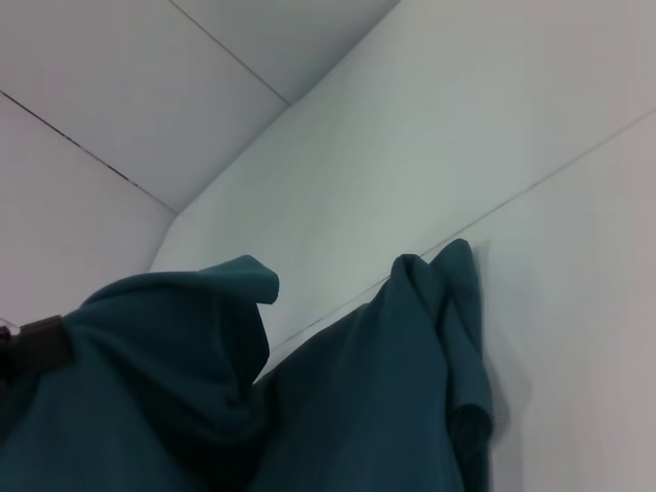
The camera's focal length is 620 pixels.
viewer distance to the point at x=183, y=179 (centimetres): 122.7
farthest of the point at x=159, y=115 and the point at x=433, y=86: point at x=159, y=115
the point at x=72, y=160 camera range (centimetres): 117.7
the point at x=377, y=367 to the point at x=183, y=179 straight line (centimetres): 94.1
